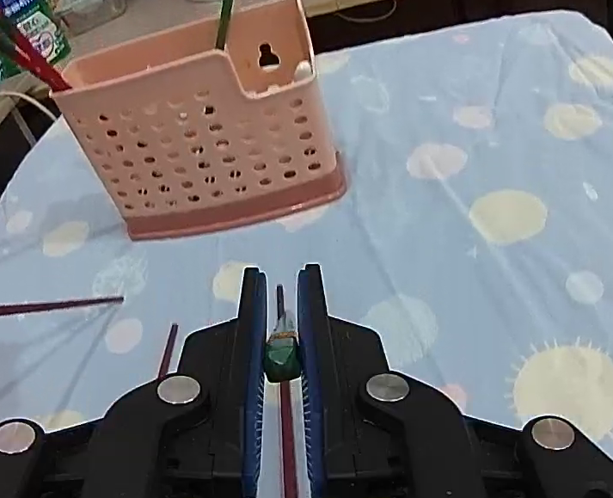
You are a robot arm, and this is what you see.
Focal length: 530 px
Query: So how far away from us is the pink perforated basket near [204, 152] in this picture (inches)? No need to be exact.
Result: It's roughly 14 in from the lens.
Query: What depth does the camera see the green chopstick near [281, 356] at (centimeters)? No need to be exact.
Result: About 12 cm from the camera.
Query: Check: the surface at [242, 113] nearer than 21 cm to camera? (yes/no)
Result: no
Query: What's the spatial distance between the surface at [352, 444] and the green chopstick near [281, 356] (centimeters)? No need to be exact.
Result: They're about 4 cm apart.
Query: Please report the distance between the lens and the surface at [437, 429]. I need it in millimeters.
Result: Somewhere near 70 mm.
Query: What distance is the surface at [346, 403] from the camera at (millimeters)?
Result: The depth is 80 mm.
